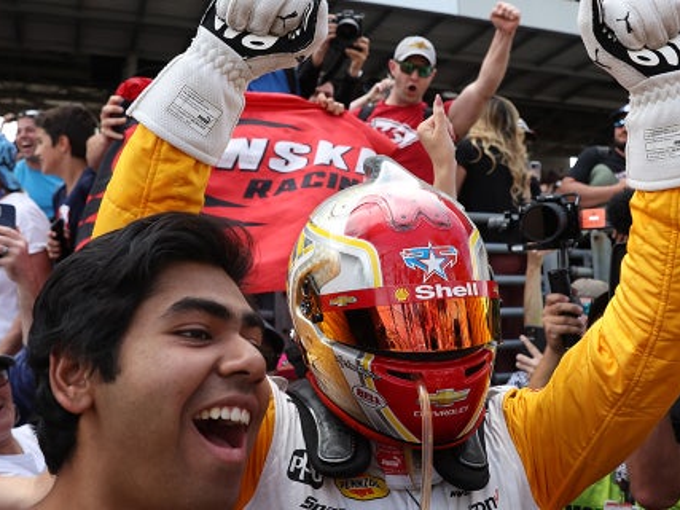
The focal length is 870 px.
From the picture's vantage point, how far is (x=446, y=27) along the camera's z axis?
15901 millimetres

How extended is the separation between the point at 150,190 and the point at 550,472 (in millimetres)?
1179

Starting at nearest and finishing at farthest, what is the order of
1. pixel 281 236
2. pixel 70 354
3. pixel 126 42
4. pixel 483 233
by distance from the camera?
pixel 70 354 → pixel 281 236 → pixel 483 233 → pixel 126 42

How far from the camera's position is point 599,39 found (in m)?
1.98

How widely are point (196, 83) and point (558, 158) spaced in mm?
21050

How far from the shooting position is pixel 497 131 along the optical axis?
4851 mm

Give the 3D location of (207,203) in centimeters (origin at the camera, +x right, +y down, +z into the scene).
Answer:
(-47, -18, 316)

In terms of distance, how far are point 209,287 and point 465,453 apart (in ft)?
2.24

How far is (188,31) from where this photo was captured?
14.7 m

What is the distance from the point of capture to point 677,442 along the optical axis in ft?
8.15

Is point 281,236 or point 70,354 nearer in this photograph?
point 70,354

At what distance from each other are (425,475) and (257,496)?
1.27 feet

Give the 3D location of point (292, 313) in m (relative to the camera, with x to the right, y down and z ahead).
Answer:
(-0.12, 0.14, 2.15)

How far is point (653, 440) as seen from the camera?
2408 millimetres

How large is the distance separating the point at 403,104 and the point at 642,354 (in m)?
3.07

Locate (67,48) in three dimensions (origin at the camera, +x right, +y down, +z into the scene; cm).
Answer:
(-449, -341, 1482)

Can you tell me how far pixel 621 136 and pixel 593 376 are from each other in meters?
4.24

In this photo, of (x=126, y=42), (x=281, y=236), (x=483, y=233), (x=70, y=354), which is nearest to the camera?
(x=70, y=354)

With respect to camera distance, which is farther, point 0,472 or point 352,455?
point 0,472

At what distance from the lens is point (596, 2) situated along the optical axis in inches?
78.0

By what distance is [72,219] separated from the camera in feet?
13.5

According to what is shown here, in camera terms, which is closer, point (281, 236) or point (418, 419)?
point (418, 419)

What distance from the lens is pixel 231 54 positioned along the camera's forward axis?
7.08ft
